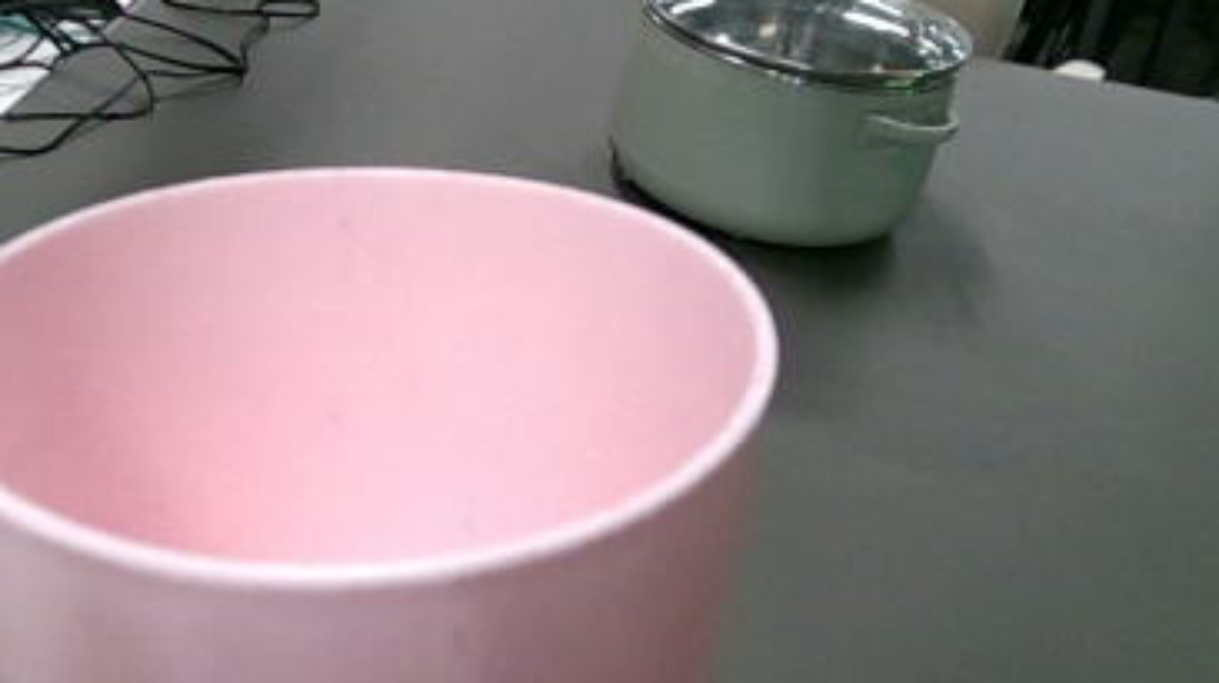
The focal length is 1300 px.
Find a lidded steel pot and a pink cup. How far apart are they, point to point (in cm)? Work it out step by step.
Lidded steel pot: pixel (794, 101), depth ≈ 85.7 cm
Pink cup: pixel (348, 631), depth ≈ 8.4 cm
Offset across the image ≈ 30.3 cm
Depth offset = 85.7 - 8.4 = 77.3 cm
Distance = √(offset across the image² + depth offset²) = √(30.3² + 77.3²) = 83.0 cm
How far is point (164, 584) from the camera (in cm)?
8.4
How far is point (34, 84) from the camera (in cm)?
98.4
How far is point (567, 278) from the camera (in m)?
0.138
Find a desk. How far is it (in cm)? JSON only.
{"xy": [1120, 568], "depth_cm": 69.2}
